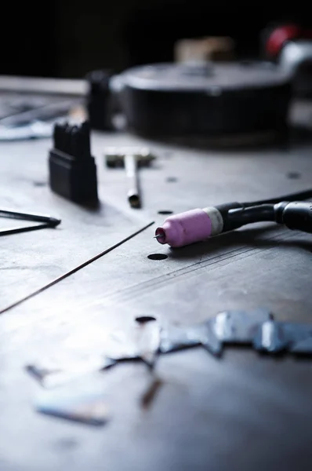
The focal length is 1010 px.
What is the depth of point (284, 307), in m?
0.62
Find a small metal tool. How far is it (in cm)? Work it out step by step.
Position in the image: (130, 167)
Opposite edges: (125, 147), (139, 207)
Size in the image = √((139 - 125)² + (207 - 147)²) = 62 px
Real size ≈ 5.5 cm
Distance from the camera = focal length · real size / size in the image = 1010 · 5.5 / 62 = 89.6 cm
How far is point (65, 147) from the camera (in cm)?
80.8
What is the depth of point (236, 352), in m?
0.58
